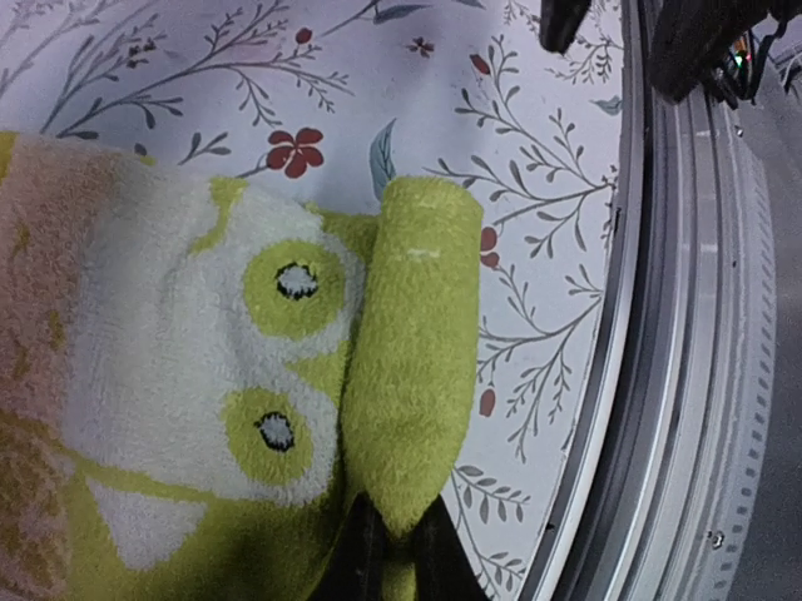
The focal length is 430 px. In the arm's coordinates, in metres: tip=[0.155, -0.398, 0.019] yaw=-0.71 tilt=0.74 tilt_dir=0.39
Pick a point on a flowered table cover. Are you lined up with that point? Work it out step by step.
Flowered table cover: at (316, 99)
Spot straight below the gripper: (375, 494)
Gap right in the picture: about -0.020 m
Gap up in the picture: about 0.119 m
Picture right, in the arm's axes = (cos(yaw), sin(yaw)) = (cos(-0.71), sin(-0.71)) = (0.758, -0.652)
Picture up, in the arm's axes = (-sin(yaw), cos(yaw)) = (0.652, 0.758)
Move = gap right * picture right + gap up * picture up = -0.020 * (0.758, -0.652) + 0.119 * (0.652, 0.758) = (0.062, 0.103) m
Goal = tip + move = (0.155, -0.398) + (0.062, 0.103) = (0.217, -0.295) m
Distance to move = sqrt(0.062^2 + 0.103^2) = 0.120 m
Lined up (within 0.02 m)? 0.120 >= 0.02, so no
